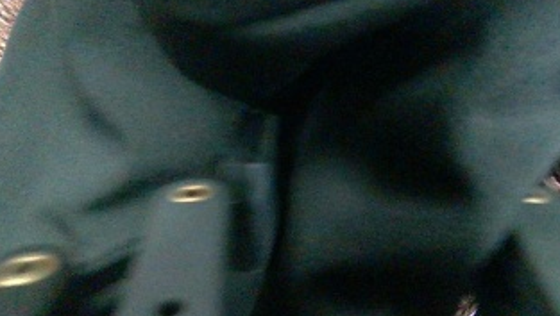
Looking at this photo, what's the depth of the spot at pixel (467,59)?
69 mm.
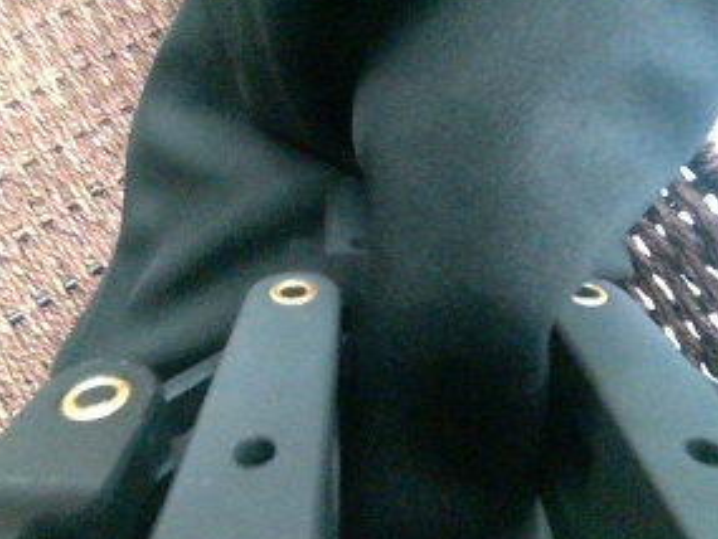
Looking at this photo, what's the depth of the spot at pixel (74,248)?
206 mm.
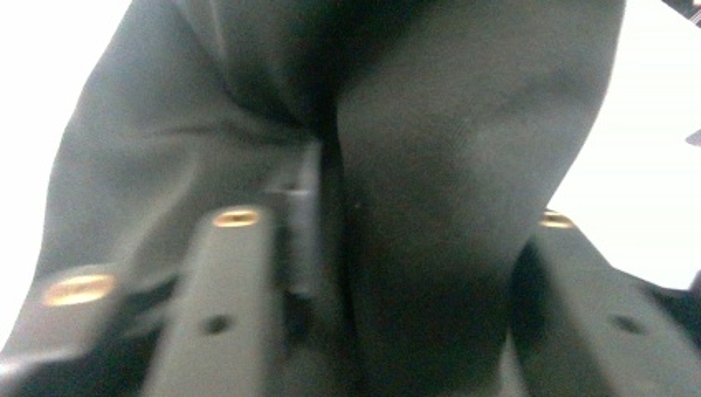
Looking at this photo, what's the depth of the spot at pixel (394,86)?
75 mm.
